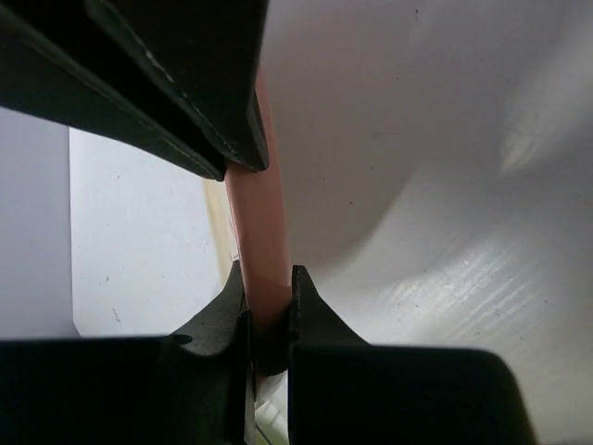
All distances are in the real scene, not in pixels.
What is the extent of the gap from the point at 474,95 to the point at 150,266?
37.5cm

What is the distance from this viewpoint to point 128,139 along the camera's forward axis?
0.186 feet

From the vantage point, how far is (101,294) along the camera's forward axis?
0.58 m

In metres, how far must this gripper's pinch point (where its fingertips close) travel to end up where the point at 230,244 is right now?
0.15

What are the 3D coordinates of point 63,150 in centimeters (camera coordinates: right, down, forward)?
(-32.6, -10.4, 50.5)

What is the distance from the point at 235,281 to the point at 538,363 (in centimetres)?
13.8

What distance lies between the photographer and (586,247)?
13.4cm

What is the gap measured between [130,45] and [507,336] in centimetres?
18.2

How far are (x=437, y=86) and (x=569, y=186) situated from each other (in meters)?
0.07

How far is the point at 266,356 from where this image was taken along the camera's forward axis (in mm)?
104

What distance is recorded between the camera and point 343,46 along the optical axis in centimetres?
18.1

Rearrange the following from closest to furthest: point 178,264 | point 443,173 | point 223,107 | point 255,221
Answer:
1. point 223,107
2. point 255,221
3. point 443,173
4. point 178,264

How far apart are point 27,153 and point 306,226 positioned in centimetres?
44.4

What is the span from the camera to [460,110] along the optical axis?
152mm

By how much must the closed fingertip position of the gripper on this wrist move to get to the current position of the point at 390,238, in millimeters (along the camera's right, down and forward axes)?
(56, -10, 42)

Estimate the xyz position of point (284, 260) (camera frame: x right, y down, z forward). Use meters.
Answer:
(-0.003, 0.010, 0.099)

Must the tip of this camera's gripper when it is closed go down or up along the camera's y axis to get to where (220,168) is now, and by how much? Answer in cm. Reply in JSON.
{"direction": "up", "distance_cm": 3.0}

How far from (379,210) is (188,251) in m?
0.21

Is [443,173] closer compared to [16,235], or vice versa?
[443,173]

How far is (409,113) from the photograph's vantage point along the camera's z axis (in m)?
0.17

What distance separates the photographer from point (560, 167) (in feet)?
0.44

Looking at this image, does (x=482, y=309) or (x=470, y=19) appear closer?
(x=470, y=19)

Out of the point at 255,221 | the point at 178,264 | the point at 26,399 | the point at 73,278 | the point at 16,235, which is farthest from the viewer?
the point at 73,278

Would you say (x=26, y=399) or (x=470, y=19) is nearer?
(x=26, y=399)

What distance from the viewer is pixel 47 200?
0.54 m

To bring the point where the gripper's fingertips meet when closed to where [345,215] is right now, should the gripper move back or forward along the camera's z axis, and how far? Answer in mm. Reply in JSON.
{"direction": "forward", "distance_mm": 58}

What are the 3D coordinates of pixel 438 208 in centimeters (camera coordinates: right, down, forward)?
(6.7, -0.8, 16.9)
